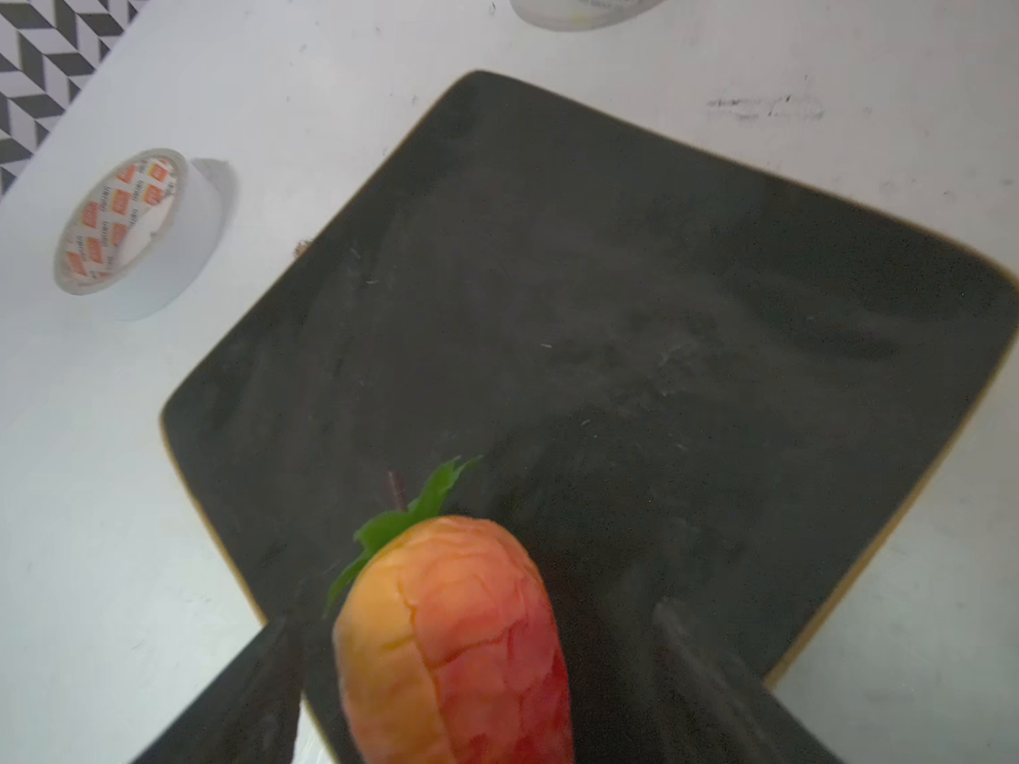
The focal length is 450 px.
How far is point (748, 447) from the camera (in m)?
0.12
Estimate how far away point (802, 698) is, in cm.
10.7
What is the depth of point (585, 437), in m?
0.14
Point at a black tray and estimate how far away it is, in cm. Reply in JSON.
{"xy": [705, 353], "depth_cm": 13.6}
